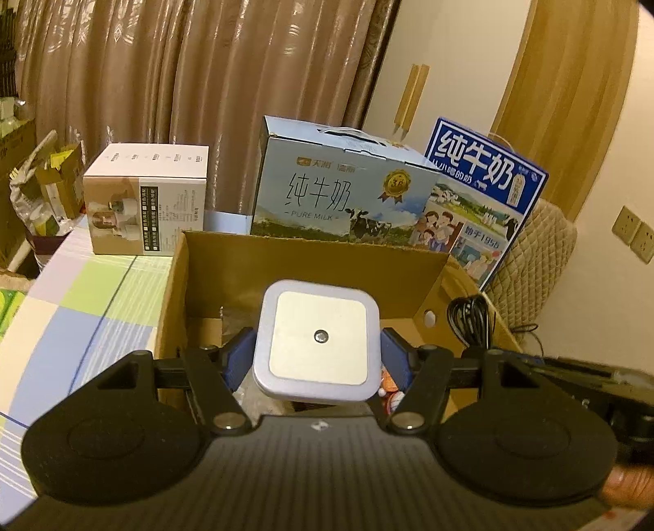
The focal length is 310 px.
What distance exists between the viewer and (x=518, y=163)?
42.4 cm

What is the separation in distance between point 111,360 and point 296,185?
0.32 metres

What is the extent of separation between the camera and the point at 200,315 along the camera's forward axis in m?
0.35

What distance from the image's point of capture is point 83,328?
0.926 ft

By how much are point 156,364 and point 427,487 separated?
3.44 inches

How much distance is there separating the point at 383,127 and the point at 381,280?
0.83m

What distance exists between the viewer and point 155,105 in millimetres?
1046

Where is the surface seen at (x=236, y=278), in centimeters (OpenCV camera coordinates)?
(-9.2, 2.2, 32.6)

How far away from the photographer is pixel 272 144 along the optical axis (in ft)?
1.19

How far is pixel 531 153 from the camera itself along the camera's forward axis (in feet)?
1.82

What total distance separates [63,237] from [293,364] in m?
0.93

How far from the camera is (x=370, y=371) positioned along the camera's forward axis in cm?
13.1

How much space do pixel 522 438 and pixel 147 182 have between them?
420 millimetres

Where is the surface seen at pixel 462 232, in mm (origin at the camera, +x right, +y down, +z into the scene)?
(267, -50, 525)

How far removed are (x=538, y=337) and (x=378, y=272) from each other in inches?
33.19

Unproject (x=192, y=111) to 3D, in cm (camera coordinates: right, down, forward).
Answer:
(-54.3, -63.3, 111.8)

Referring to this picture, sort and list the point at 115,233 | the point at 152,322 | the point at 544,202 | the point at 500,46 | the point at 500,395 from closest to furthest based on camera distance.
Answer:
the point at 500,395
the point at 152,322
the point at 115,233
the point at 500,46
the point at 544,202

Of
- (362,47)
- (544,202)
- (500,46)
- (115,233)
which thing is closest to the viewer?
(115,233)

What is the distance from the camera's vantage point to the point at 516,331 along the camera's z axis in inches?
32.45

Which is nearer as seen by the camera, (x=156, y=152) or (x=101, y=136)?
(x=156, y=152)

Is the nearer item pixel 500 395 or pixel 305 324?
pixel 500 395

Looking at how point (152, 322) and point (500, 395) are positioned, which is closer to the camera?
point (500, 395)

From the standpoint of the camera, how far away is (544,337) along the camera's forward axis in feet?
2.61
